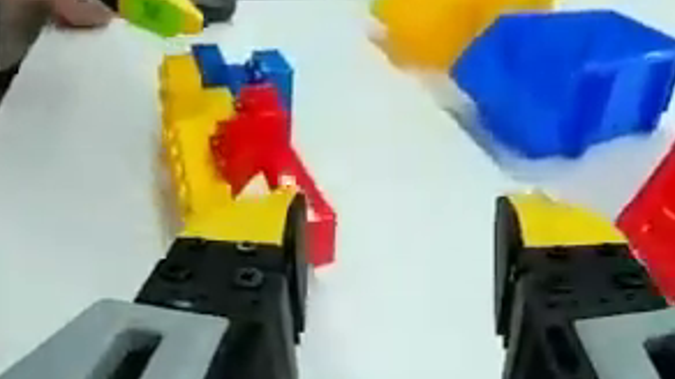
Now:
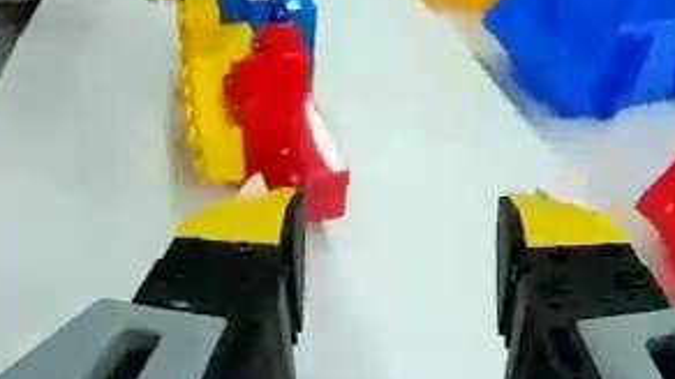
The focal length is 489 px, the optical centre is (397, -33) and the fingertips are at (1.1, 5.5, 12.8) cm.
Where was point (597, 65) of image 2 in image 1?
[562, 106]
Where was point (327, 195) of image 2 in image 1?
[317, 239]
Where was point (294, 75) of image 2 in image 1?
[276, 131]
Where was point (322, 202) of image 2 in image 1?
[313, 245]
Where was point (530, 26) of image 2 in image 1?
[496, 73]
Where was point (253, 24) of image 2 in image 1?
[232, 87]
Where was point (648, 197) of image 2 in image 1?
[623, 218]
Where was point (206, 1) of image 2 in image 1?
[187, 65]
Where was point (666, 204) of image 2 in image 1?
[641, 225]
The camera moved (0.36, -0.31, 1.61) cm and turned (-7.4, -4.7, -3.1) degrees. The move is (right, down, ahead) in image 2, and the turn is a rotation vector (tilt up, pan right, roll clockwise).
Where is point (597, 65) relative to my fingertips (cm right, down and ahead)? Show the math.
Match in image 1: (562, 106)
Lens distortion: too large to triangulate
Estimated depth ≈ 29.8 cm
Right of the camera ≈ 13.1 cm
Down from the camera ≈ 6.5 cm
From the fingertips = (right, down, depth) - fingertips = (13.1, 6.5, 29.8) - (1.1, 5.5, 12.8) = (12.0, 1.0, 17.0) cm
Between the fingers? no
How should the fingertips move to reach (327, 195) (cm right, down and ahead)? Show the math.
Match in image 1: (317, 239)
Lens distortion: too large to triangulate
Estimated depth ≈ 19.2 cm
Right of the camera ≈ -3.0 cm
Down from the camera ≈ 9.8 cm
From the fingertips = (right, down, depth) - fingertips = (-3.0, 9.8, 19.2) - (1.1, 5.5, 12.8) = (-4.1, 4.3, 6.4) cm
Between the fingers? no
